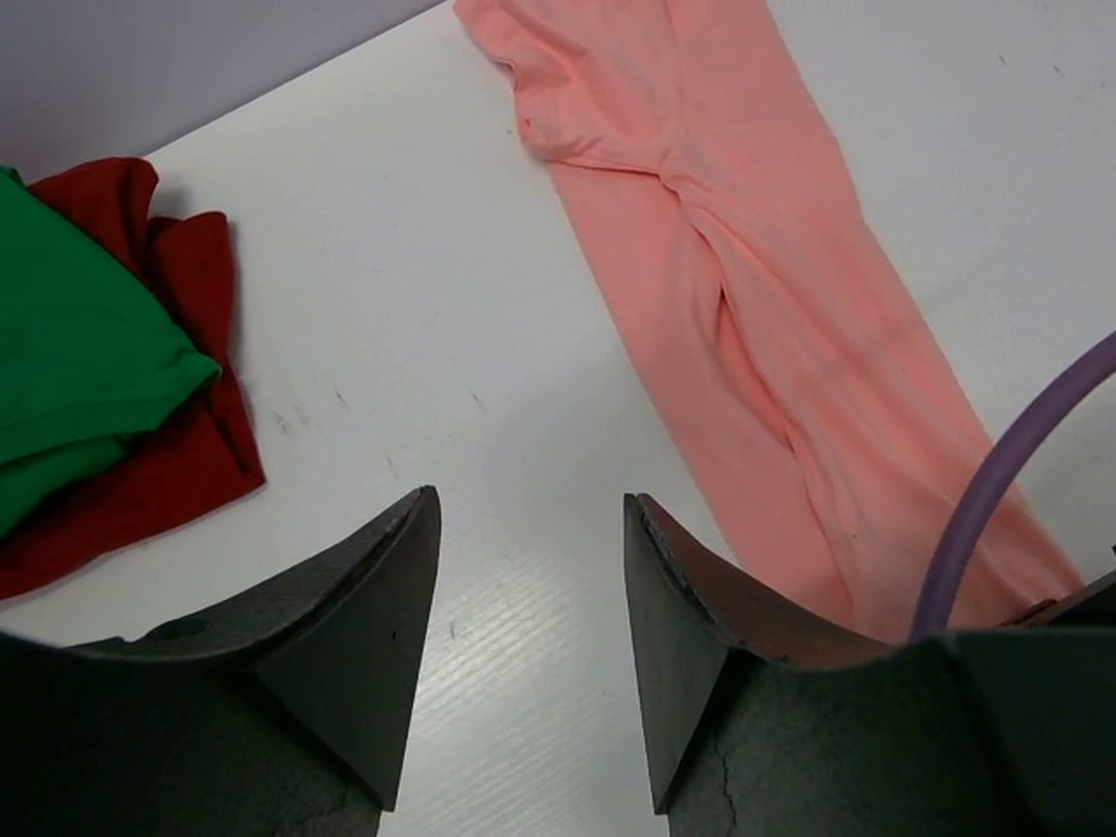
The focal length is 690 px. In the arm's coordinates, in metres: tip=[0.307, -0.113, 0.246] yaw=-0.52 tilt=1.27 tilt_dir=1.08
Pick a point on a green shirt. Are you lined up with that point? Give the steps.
Green shirt: at (98, 365)
Where the gripper would land if it went straight down: (586, 621)
Offset right in the picture ≈ -0.268 m
Offset up in the picture ≈ 0.129 m
Picture right, in the arm's axes = (cos(yaw), sin(yaw)) = (cos(-0.52), sin(-0.52)) = (0.868, -0.497)
Picture up, in the arm's axes = (-sin(yaw), cos(yaw)) = (0.497, 0.868)
Move = offset right × picture right + offset up × picture up = -0.268 × (0.868, -0.497) + 0.129 × (0.497, 0.868) = (-0.169, 0.245) m
New position = tip + move = (0.307, -0.113) + (-0.169, 0.245) = (0.138, 0.132) m
Distance to move = √((-0.169)² + 0.245²) = 0.298 m
Lined up (within 0.02 m)? 0.298 ≥ 0.02, so no
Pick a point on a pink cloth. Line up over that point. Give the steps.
Pink cloth: at (823, 426)
Where the gripper would land if it went straight down: (586, 621)
Offset right in the picture ≈ 0.134 m
Offset up in the picture ≈ 0.103 m
Picture right, in the arm's axes = (cos(yaw), sin(yaw)) = (cos(-0.52), sin(-0.52)) = (0.868, -0.497)
Picture up, in the arm's axes = (-sin(yaw), cos(yaw)) = (0.497, 0.868)
Move = offset right × picture right + offset up × picture up = 0.134 × (0.868, -0.497) + 0.103 × (0.497, 0.868) = (0.168, 0.023) m
New position = tip + move = (0.307, -0.113) + (0.168, 0.023) = (0.475, -0.090) m
Distance to move = √(0.168² + 0.023²) = 0.170 m
Lined up to begin with (within 0.02 m)? 0.170 ≥ 0.02, so no
